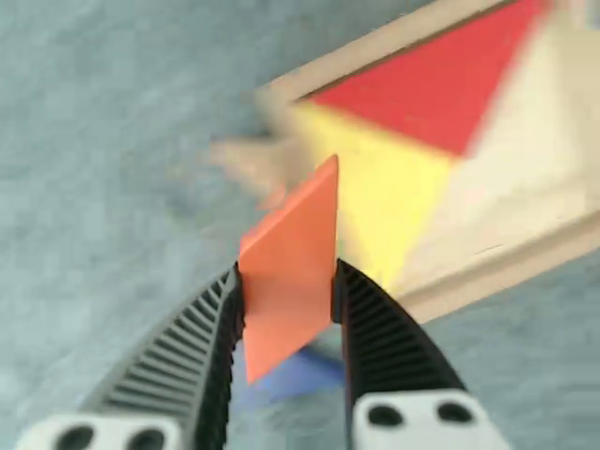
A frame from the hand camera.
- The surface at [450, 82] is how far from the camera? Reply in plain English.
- Close to 15.1 cm.
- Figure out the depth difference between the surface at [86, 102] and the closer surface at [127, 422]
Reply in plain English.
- About 9.4 cm further away.
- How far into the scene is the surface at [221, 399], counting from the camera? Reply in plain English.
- 9.1 cm from the camera.
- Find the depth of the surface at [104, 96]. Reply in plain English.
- Its depth is about 16.5 cm.
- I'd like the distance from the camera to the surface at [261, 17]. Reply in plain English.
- It's about 15.4 cm away.
